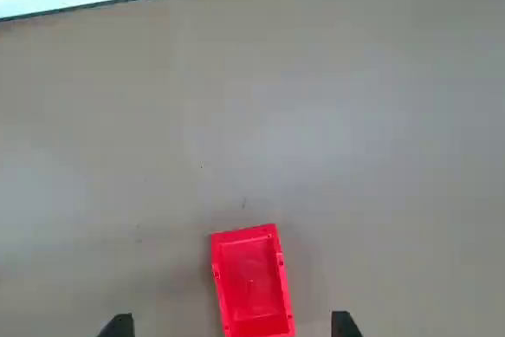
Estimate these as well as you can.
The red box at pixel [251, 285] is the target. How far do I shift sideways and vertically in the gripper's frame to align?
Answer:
right by 0.3 cm and down by 15.1 cm
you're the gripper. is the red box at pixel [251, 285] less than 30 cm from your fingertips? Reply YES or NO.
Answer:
NO
